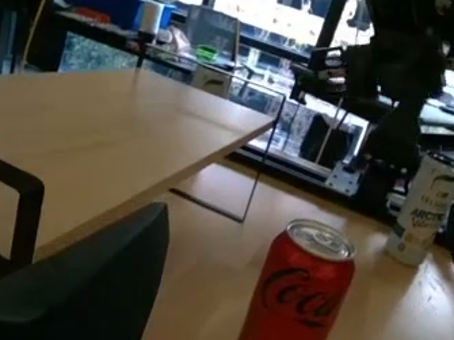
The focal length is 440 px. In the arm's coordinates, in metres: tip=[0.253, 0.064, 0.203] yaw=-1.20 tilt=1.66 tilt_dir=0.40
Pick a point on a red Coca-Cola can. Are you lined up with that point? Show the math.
Red Coca-Cola can: pixel (308, 270)
Going straight down, the gripper lands: below the picture
Error right in the picture: about 0.054 m
Error up in the picture: about 0.167 m
Picture right, in the arm's axes = (cos(yaw), sin(yaw)) = (cos(-1.20), sin(-1.20)) = (0.362, -0.932)
Picture up, in the arm's axes = (-sin(yaw), cos(yaw)) = (0.932, 0.362)
Move = error right * picture right + error up * picture up = 0.054 * (0.362, -0.932) + 0.167 * (0.932, 0.362) = (0.175, 0.010) m
Goal = tip + move = (0.253, 0.064) + (0.175, 0.010) = (0.428, 0.074) m
Length of the move = sqrt(0.175^2 + 0.010^2) = 0.175 m
Lined up (within 0.02 m)? 0.175 >= 0.02, so no
